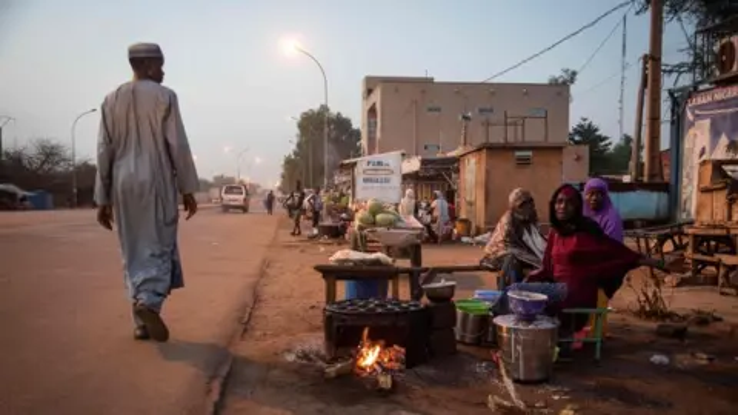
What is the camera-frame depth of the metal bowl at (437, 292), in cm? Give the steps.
Edges: (422, 289), (456, 284)
Physical size across the line of sight ≈ 29.5 cm
Size in the image = √((456 − 422)² + (289 − 284)²) = 34 px
Focal length ≈ 610 px
Depth = focal length × physical size / size in the image = 610 × 29.5 / 34 = 529.3 cm
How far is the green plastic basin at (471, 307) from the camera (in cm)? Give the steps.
Edges: (455, 303), (490, 308)
Physical size across the line of sight ≈ 33.8 cm
Size in the image = √((490 − 455)² + (308 − 303)²) = 35 px
Depth = focal length × physical size / size in the image = 610 × 33.8 / 35 = 589.1 cm
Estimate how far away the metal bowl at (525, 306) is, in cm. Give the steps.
Edges: (507, 300), (548, 300)
Physical size across the line of sight ≈ 30.8 cm
Size in the image = 548 − 507 = 41 px
Depth = focal length × physical size / size in the image = 610 × 30.8 / 41 = 458.2 cm
